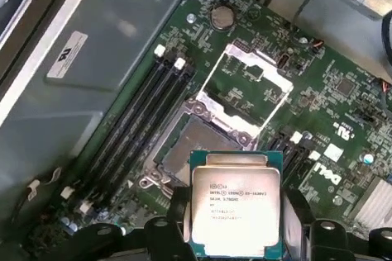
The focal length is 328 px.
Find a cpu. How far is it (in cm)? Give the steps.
Pixel: (236, 207)
Edge pixels: (233, 257), (234, 152)
Apparent size = √((234 − 233)² + (257 − 152)²) = 105 px
Physical size ≈ 5.0 cm
Depth = focal length × physical size ÷ apparent size = 328 × 5.0 ÷ 105 = 15.6 cm
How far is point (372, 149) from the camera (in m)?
0.280
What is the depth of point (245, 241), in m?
0.155
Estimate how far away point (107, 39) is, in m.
0.215
